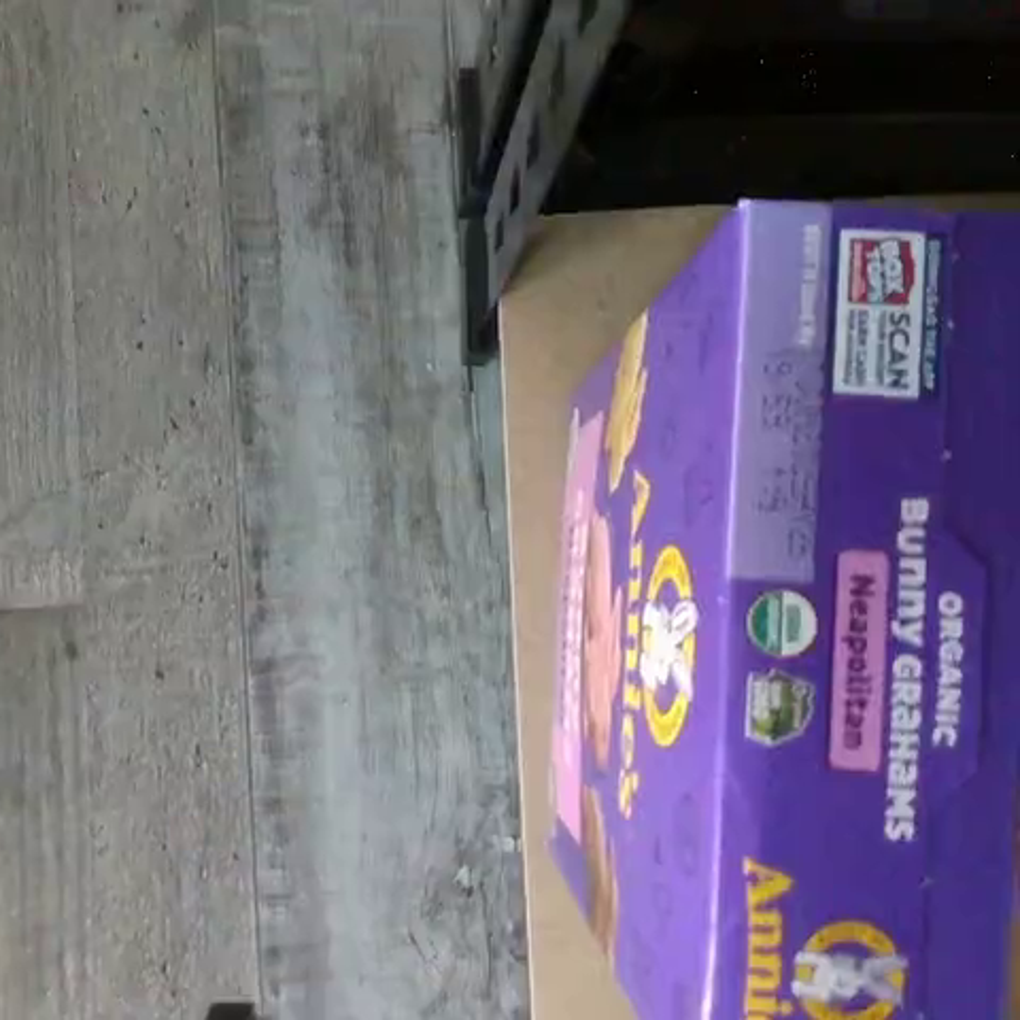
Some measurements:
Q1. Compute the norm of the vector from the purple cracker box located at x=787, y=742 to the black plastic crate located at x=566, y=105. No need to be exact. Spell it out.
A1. five inches

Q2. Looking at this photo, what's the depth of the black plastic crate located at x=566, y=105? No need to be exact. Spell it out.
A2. ten inches

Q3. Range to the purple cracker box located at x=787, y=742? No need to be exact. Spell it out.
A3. seven inches

